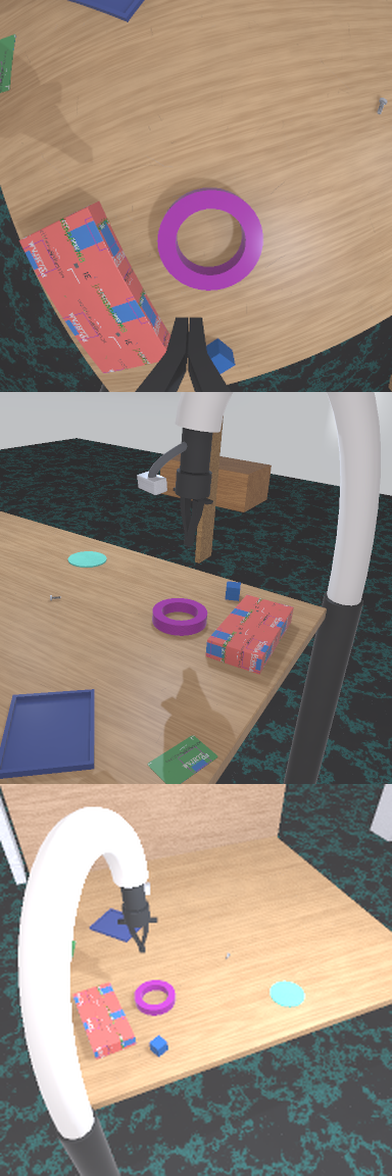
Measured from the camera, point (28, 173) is 0.292 meters away.
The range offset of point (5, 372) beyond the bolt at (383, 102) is 0.877 meters.
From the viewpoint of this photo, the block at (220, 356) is 0.295 meters away.
